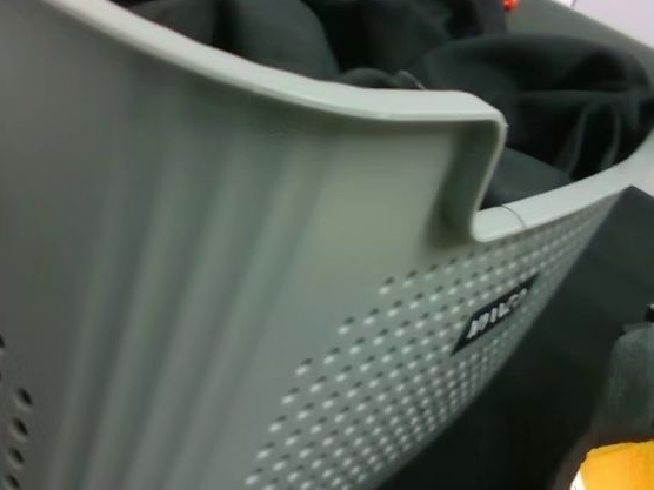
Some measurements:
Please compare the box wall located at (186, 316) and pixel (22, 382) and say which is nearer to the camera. the box wall located at (186, 316)
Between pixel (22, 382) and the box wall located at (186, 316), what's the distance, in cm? 4.9 cm
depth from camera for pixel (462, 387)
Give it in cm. 30.0 cm
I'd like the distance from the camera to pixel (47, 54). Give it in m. 0.120 m
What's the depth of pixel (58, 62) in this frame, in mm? 119 mm
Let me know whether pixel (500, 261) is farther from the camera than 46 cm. no
